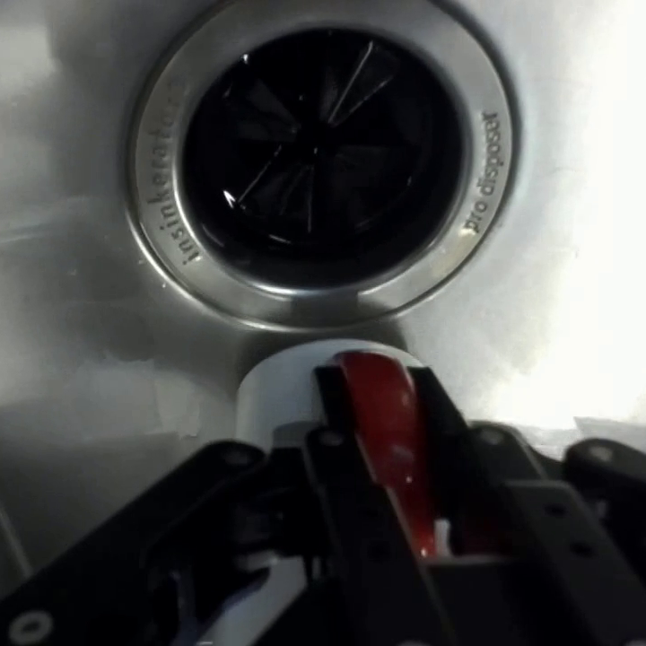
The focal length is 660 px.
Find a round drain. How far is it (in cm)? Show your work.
Location: (323, 140)
Opposite edges: (130, 163), (510, 163)
Apparent size = 510 - 130 = 380 px
Actual size: about 11.3 cm
Distance from the camera = focal length * actual size / apparent size = 660 * 11.3 / 380 = 19.6 cm
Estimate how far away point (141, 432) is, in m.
0.271
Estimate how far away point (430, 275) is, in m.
0.223
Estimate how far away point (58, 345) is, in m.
0.240
